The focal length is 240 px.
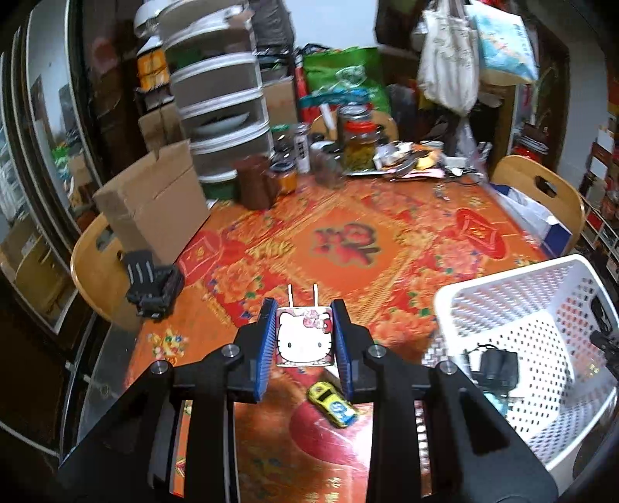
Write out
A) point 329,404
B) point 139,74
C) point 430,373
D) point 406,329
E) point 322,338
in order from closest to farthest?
point 430,373 → point 322,338 → point 329,404 → point 406,329 → point 139,74

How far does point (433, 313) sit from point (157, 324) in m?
0.45

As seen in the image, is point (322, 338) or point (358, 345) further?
point (322, 338)

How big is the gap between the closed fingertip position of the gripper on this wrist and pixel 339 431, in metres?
0.20

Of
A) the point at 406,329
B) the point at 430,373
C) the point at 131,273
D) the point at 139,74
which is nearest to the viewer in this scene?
the point at 430,373

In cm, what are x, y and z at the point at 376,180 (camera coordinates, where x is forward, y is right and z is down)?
(62.7, 20.5, -17.7)

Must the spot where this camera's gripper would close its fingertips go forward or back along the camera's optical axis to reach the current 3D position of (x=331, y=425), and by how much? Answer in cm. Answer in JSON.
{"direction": "forward", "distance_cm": 8.3}

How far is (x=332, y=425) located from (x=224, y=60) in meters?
0.70

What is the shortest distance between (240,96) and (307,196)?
0.31 m

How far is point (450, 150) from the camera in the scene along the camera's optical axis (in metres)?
0.64

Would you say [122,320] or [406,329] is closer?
[406,329]

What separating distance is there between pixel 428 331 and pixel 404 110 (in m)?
1.16

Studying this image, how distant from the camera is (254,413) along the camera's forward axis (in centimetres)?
23.3

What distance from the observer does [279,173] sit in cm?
57.5

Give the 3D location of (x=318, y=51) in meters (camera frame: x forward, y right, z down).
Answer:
(0.993, 0.085, -1.064)

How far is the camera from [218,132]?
557 mm

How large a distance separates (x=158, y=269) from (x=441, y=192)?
699 mm

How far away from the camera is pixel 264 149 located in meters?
0.62

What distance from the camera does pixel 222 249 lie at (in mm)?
479

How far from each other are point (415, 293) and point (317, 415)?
0.759ft

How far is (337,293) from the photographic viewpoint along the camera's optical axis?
0.36 m

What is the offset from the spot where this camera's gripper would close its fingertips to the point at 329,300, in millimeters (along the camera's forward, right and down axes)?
(225, 40, 51)

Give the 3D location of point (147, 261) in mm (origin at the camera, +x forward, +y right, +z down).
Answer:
(335, -260, 29)

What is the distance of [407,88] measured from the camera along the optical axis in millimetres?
963

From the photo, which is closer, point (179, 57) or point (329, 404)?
point (329, 404)

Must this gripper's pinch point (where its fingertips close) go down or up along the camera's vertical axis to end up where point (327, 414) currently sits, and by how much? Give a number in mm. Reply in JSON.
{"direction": "down", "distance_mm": 155}

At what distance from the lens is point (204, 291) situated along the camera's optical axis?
39.5 cm
